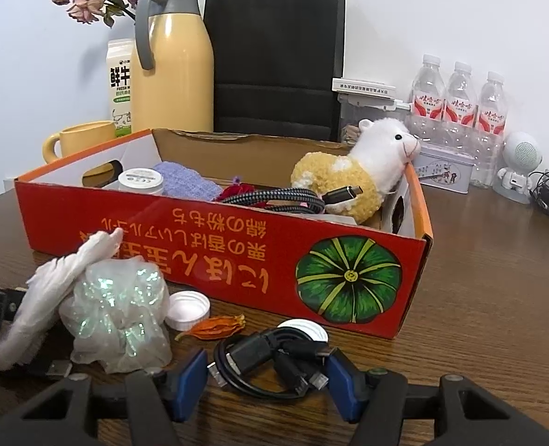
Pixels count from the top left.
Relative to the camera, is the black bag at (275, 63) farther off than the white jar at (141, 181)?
Yes.
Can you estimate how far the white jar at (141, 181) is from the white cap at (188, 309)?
That's roughly 138 mm.
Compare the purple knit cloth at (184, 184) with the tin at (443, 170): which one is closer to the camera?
The purple knit cloth, it seems.
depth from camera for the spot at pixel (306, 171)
I'd say 350 mm.
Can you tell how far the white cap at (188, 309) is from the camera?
202 mm or so.
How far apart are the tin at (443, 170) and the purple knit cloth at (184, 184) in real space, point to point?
~405 mm
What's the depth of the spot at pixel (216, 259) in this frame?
Close to 209 mm.
